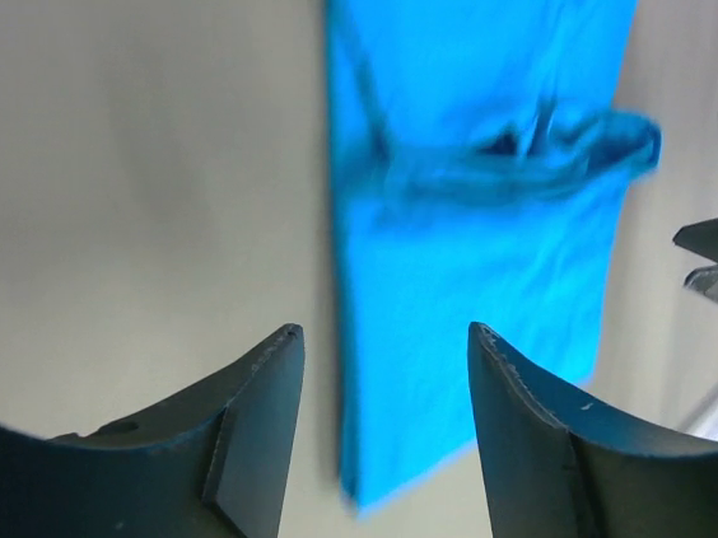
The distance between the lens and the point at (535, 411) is 8.1 centimetres.
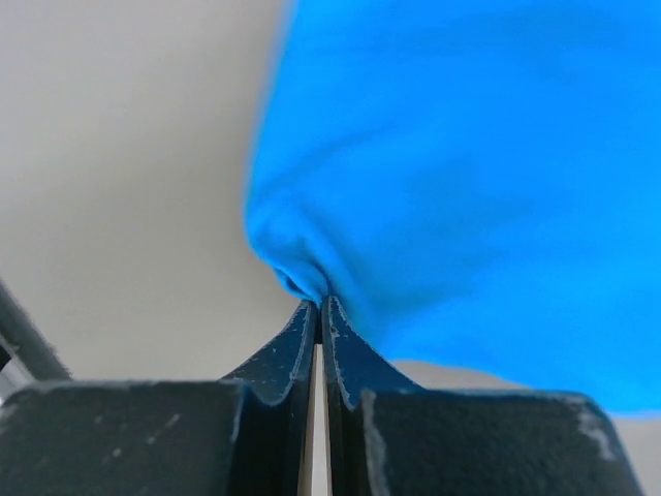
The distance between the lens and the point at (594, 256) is 15.5 centimetres.
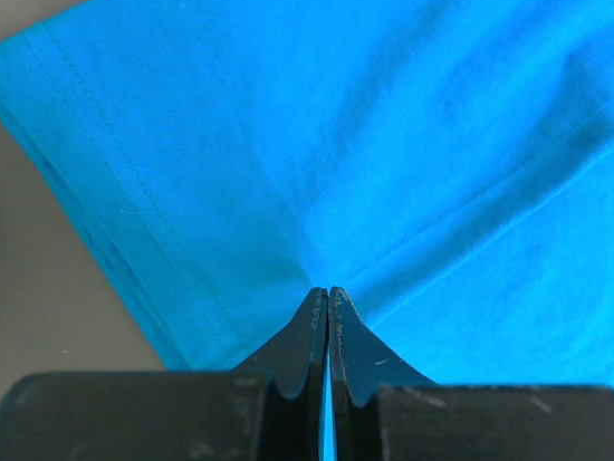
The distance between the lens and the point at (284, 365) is 8.2 centimetres.
